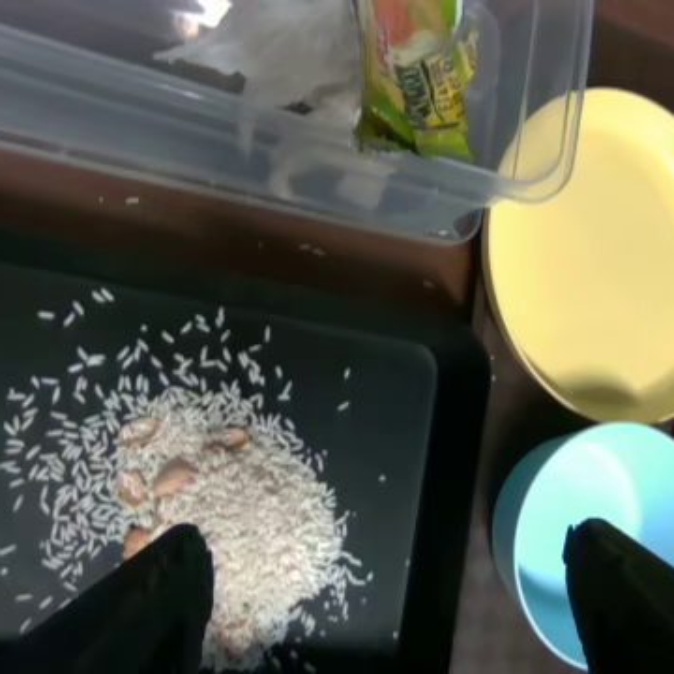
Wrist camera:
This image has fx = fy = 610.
### What distance lies between the yellow plate at <616, 255> and the tips of the gripper?
Around 309 mm

### In this image, how far are the gripper's fingertips from the light blue bowl at <613, 474>?
Around 275 mm

